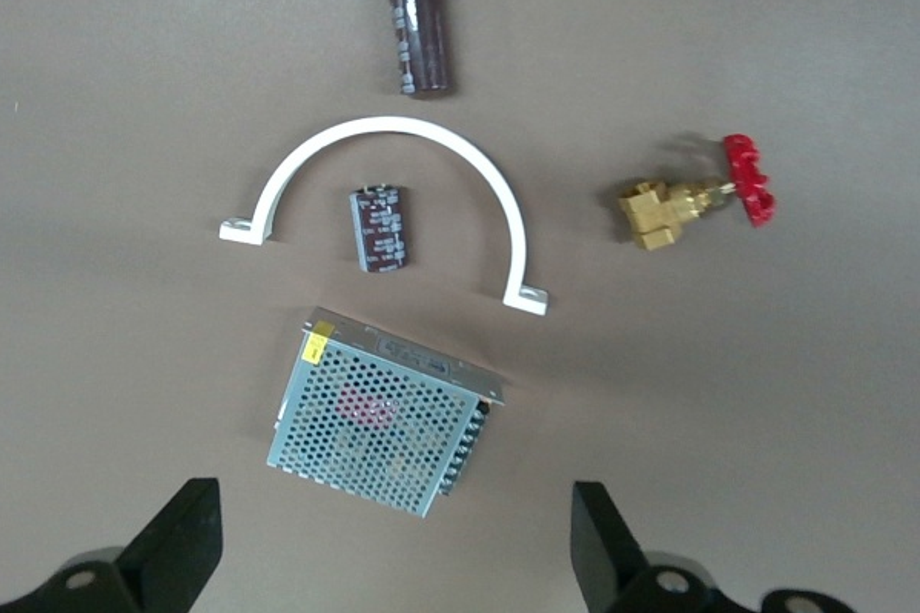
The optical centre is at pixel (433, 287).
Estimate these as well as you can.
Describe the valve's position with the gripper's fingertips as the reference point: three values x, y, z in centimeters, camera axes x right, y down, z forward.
(13.7, -10.7, 16.8)

